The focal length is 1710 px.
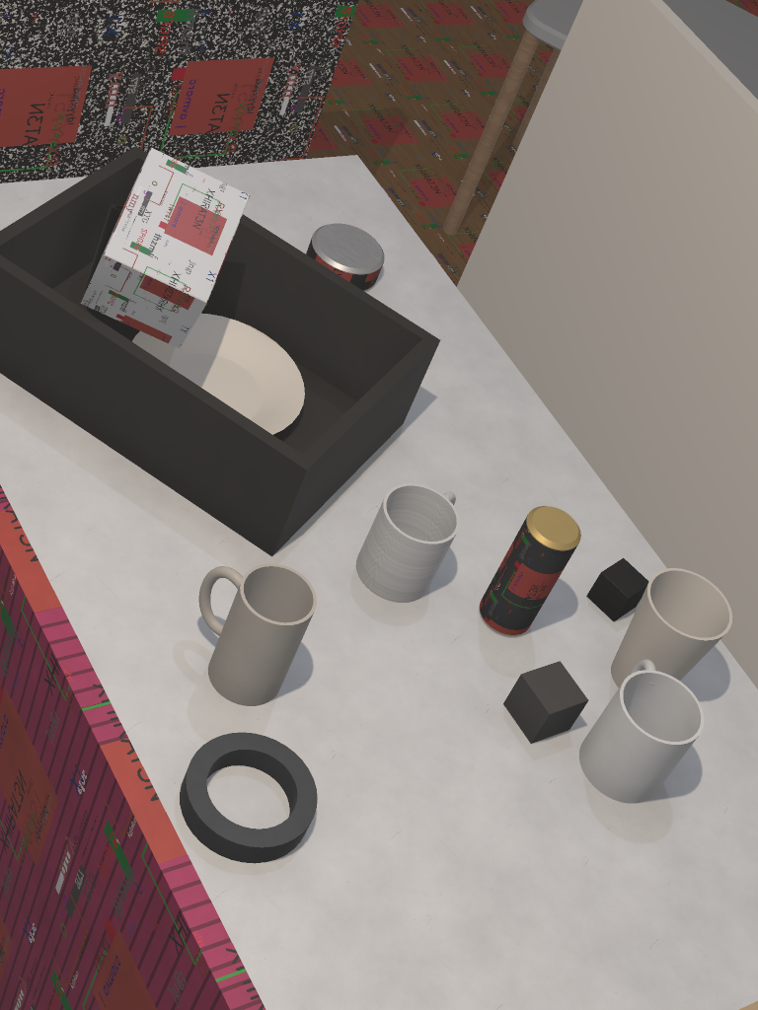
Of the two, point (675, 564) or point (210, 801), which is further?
point (675, 564)

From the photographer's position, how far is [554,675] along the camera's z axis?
1545 mm

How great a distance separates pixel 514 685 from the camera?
5.068 feet

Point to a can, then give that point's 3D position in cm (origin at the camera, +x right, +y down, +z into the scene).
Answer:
(347, 253), at (-3.4, -27.9, 189.6)

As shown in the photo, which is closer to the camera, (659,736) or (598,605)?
(659,736)

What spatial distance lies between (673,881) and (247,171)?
97.6 centimetres

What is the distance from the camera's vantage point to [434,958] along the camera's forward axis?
1362 mm

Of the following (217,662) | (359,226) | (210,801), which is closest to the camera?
(210,801)

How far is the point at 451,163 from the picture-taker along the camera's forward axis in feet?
10.908

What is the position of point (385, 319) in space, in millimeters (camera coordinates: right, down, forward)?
(6, -186, 1706)

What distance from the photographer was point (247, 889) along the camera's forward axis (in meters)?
1.352

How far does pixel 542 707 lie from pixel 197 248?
524 millimetres

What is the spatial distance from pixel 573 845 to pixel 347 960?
0.248m

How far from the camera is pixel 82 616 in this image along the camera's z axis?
1.485 m

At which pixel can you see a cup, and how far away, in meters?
(682, 611), 1.617 meters

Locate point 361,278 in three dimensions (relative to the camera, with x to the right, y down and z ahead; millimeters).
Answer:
(-19, -251, 1892)

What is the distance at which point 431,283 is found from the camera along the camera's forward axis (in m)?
1.966

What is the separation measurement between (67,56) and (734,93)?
0.750 metres

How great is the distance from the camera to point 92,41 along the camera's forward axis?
190.8 cm
